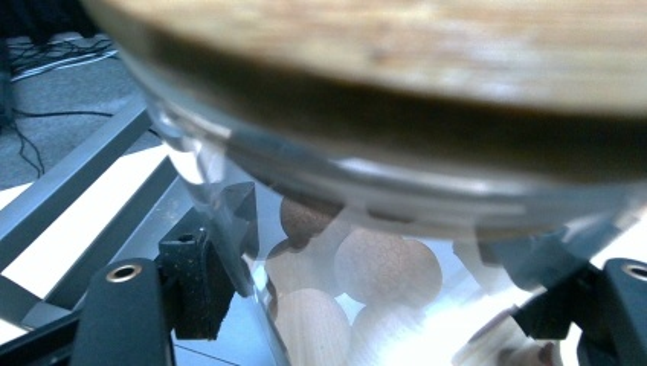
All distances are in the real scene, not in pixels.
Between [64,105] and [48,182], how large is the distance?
46.91 inches

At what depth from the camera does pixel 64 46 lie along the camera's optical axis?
1233 mm

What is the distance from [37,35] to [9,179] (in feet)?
2.031

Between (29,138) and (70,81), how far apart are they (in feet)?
0.830

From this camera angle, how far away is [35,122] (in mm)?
1029

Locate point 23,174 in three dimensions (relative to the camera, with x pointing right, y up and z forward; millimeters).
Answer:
(-844, 25, 924)

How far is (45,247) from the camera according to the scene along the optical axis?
29.3cm

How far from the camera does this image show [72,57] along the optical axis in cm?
119.9

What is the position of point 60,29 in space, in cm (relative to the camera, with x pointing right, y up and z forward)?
(-97.1, 56.7, 121.1)

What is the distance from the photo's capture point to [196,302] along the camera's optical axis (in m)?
0.070

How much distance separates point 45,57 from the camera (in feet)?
3.931

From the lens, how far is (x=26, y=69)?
1159mm

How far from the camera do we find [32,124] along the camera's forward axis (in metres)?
1.027

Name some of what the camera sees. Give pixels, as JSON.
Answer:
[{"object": "jar", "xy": [366, 229]}]
